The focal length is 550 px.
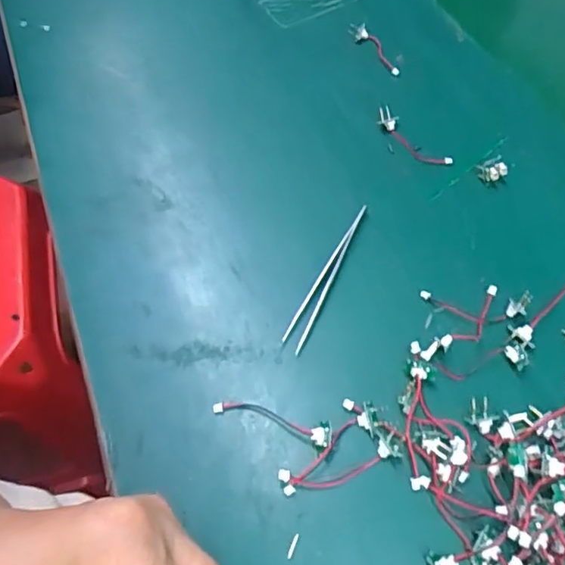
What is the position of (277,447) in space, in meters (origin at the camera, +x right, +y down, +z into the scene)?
(-0.002, 0.079, 0.281)

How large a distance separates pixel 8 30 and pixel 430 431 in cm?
45.9

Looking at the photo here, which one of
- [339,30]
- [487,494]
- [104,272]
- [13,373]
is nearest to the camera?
[487,494]

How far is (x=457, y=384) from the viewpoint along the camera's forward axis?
291 mm

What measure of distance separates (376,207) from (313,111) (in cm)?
9.9

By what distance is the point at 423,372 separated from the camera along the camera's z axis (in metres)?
0.29

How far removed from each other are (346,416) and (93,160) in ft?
0.80

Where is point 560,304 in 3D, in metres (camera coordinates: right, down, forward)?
(0.158, 0.011, 0.312)

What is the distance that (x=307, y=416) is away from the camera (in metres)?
0.29

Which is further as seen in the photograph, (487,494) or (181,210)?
(181,210)

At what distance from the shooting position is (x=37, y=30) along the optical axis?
0.47 meters

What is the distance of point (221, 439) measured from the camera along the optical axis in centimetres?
28.6

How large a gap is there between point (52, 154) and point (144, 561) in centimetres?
28.7

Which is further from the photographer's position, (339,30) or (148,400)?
(339,30)

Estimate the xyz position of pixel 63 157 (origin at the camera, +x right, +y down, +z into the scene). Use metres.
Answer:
(-0.153, -0.089, 0.383)

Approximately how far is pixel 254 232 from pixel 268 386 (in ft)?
0.33

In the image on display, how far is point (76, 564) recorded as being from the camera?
195mm

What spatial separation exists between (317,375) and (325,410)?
0.02 meters

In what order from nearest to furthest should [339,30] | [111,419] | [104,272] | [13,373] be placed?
[111,419]
[104,272]
[339,30]
[13,373]

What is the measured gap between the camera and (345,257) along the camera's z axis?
0.33 meters

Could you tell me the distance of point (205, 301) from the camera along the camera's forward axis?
321mm

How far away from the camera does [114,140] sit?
1.289 feet

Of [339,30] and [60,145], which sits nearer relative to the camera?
[60,145]
